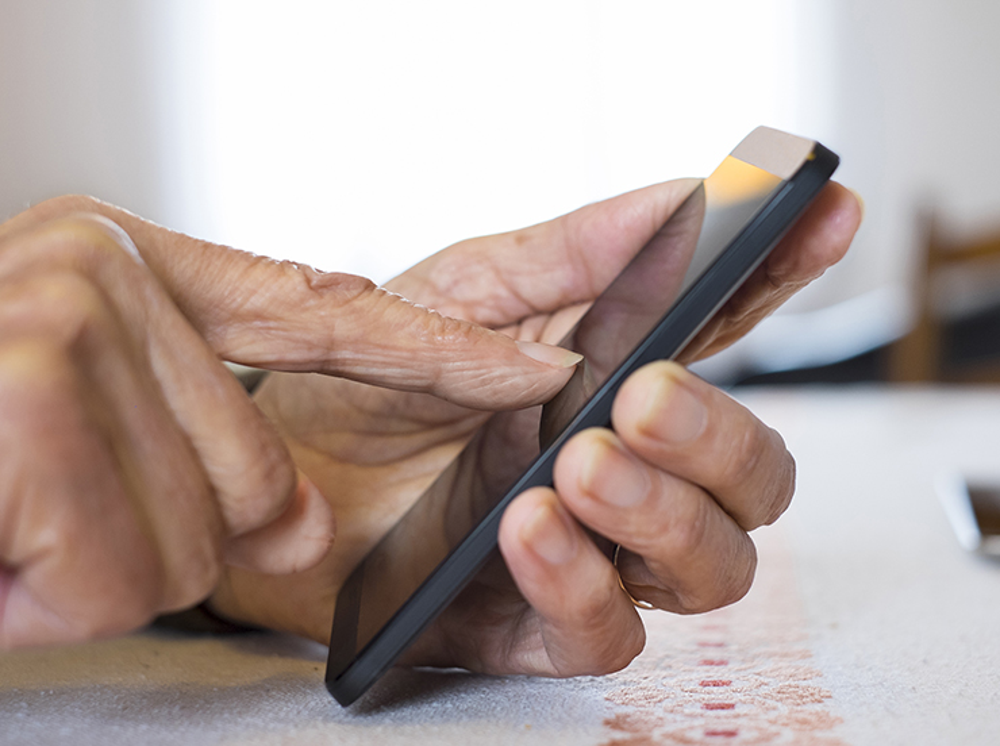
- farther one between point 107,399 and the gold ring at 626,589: the gold ring at 626,589
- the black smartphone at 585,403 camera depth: 21 cm
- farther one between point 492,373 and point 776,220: point 492,373
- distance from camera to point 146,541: 19 cm
